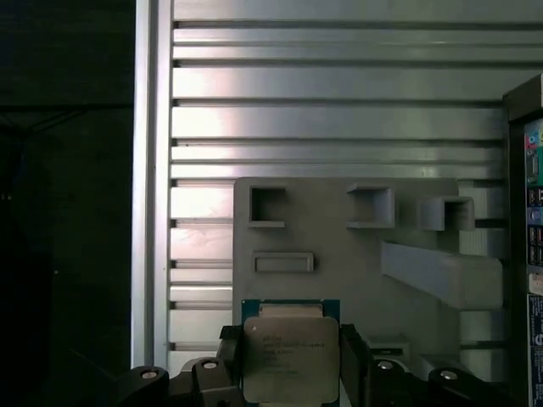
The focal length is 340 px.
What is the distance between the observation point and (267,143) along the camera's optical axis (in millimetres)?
334

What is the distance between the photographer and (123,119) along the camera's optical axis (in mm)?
1191

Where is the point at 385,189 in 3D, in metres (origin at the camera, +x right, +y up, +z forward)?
(0.100, 0.015, 0.291)

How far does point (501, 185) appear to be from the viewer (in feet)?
1.092

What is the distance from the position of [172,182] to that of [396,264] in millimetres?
223

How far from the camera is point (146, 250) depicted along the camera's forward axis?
12.89 inches

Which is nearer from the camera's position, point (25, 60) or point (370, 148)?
point (370, 148)

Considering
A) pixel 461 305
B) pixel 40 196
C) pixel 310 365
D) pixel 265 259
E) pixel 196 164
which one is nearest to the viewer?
pixel 310 365

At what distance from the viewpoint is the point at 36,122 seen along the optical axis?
110.5 cm

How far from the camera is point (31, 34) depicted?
1.209 m

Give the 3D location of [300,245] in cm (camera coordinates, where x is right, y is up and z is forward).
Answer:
(3.0, -3.7, 32.2)

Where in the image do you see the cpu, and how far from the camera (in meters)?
[288,343], 0.149 meters

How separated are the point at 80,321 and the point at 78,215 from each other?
369 mm

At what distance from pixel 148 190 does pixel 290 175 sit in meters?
0.141

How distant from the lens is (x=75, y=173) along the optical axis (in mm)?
1185

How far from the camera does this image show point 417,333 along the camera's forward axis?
1.048 ft

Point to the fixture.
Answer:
(339, 255)

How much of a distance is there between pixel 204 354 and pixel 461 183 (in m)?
0.303

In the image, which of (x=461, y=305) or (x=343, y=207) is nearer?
(x=461, y=305)
